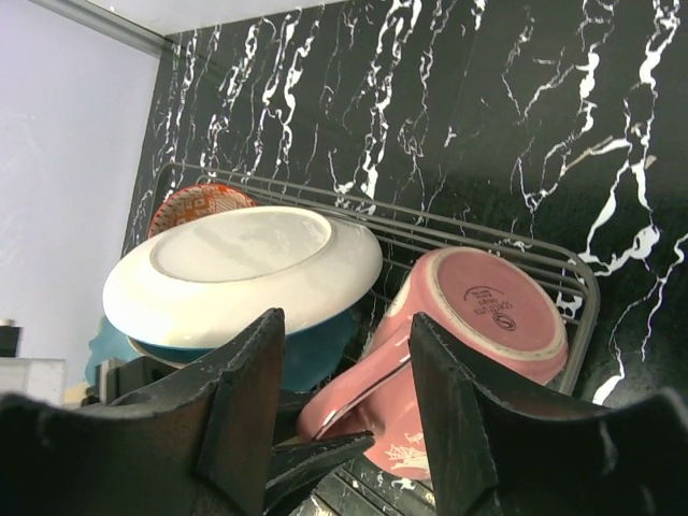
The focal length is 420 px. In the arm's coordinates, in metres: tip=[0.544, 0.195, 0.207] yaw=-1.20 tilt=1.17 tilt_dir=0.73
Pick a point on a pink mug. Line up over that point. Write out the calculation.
Pink mug: pixel (469, 289)
Going straight down, the gripper lands at: (522, 324)
Offset right in the picture ~ 0.010 m, ignoring height (the point only appears left of the landing spot because of the viewpoint)
Offset up in the picture ~ 0.015 m
Picture right, in the arm's axes = (cos(yaw), sin(yaw)) = (cos(-1.20), sin(-1.20)) = (0.362, -0.932)
Picture up, in the arm's axes = (-sin(yaw), cos(yaw)) = (0.932, 0.362)
Move = offset right * picture right + offset up * picture up = 0.010 * (0.362, -0.932) + 0.015 * (0.932, 0.362) = (0.018, -0.004) m
New position = tip + move = (0.544, 0.195) + (0.018, -0.004) = (0.562, 0.191) m
Length of the move = sqrt(0.018**2 + (-0.004)**2) = 0.018 m
Lined up already (within 0.02 m)? 0.018 < 0.02, so yes
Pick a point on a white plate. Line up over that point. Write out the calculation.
White plate: pixel (197, 282)
Going straight down, the gripper lands at: (522, 324)
Offset right in the picture ~ -0.135 m
Offset up in the picture ~ 0.026 m
Picture right, in the arm's axes = (cos(yaw), sin(yaw)) = (cos(-1.20), sin(-1.20)) = (0.362, -0.932)
Picture up, in the arm's axes = (-sin(yaw), cos(yaw)) = (0.932, 0.362)
Move = offset right * picture right + offset up * picture up = -0.135 * (0.362, -0.932) + 0.026 * (0.932, 0.362) = (-0.025, 0.135) m
New position = tip + move = (0.544, 0.195) + (-0.025, 0.135) = (0.519, 0.330) m
Length of the move = sqrt((-0.025)**2 + 0.135**2) = 0.137 m
Lined up already (within 0.02 m)? 0.137 >= 0.02, so no
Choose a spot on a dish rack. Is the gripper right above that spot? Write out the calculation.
Dish rack: pixel (406, 231)
Going straight down, the gripper lands at: (522, 324)
Offset right in the picture ~ -0.091 m
Offset up in the picture ~ 0.080 m
Picture right, in the arm's axes = (cos(yaw), sin(yaw)) = (cos(-1.20), sin(-1.20)) = (0.362, -0.932)
Picture up, in the arm's axes = (-sin(yaw), cos(yaw)) = (0.932, 0.362)
Move = offset right * picture right + offset up * picture up = -0.091 * (0.362, -0.932) + 0.080 * (0.932, 0.362) = (0.042, 0.114) m
New position = tip + move = (0.544, 0.195) + (0.042, 0.114) = (0.586, 0.309) m
Length of the move = sqrt(0.042**2 + 0.114**2) = 0.121 m
Lined up (within 0.02 m)? 0.121 >= 0.02, so no
